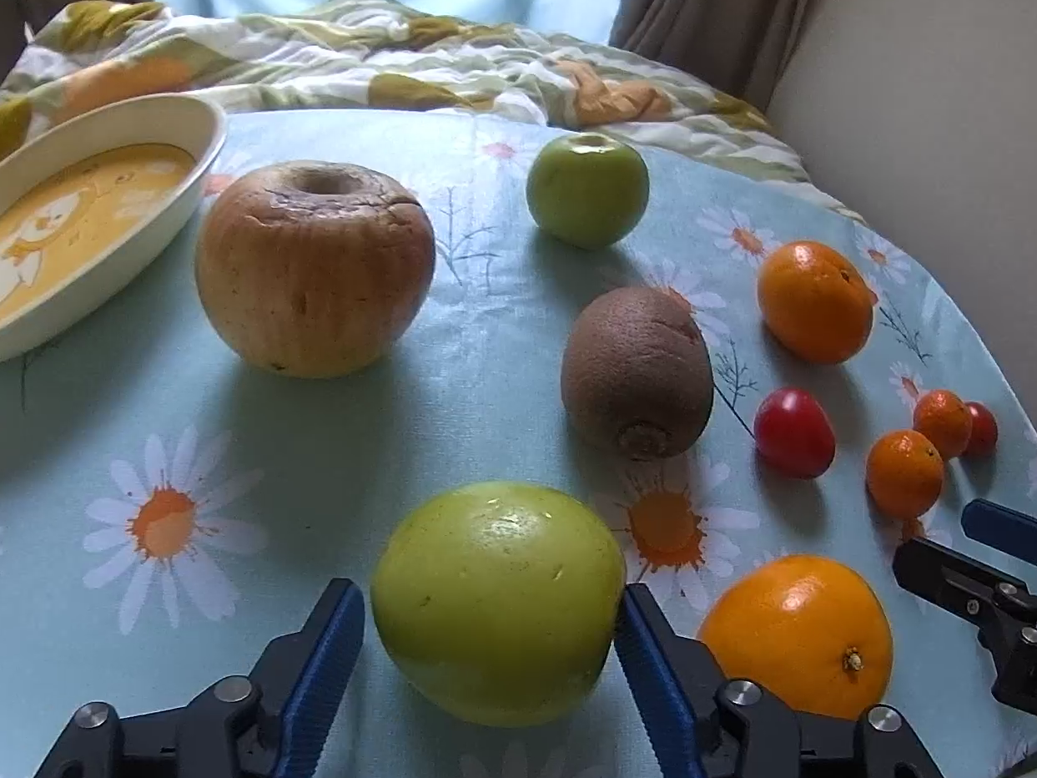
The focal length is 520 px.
Question: After a 90-degree counterclockwise rotation of the image, is the green apple at <495, 590> positioned below or above the wrinkled tan apple at <315, 259>?
Answer: above

Question: Which way, rightward or leftward in the camera's view, must the orange at <802, 628> be slid to knock into the wrinkled tan apple at <315, 259>?
Answer: leftward

Question: Measured horizontally, which is nearer the left border of the photo: the green apple at <495, 590> or the orange at <802, 628>?
Answer: the green apple

Question: To set a sponge in the opposite half of the image from the part of the bowl at <98, 217>, should the robot put it in the right or left half?
Answer: right

Question: Treating the picture as a map oriented with north at the top, which is further south: the wrinkled tan apple at <315, 259> or the green apple at <495, 590>?
Answer: the green apple

